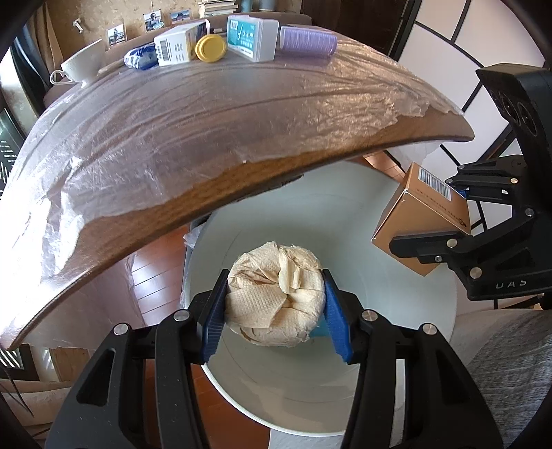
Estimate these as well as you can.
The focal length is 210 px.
Let me know the depth of the spot at (233,127).
A) 8.6 cm
B) 17.8 cm
C) 12.4 cm
D) 25.5 cm
C)
What's the range from the camera to the spot at (444,214)?
A) 19.0 cm
B) 9.5 cm
B)
What's the distance from my viewpoint to the spot at (140,349)?
A) 2.9 cm
B) 12.7 cm
C) 6.1 cm
D) 1.4 cm
C)
Estimate how far from the lens the spot at (157,204) is.
A) 9.5 cm
B) 14.3 cm
A)
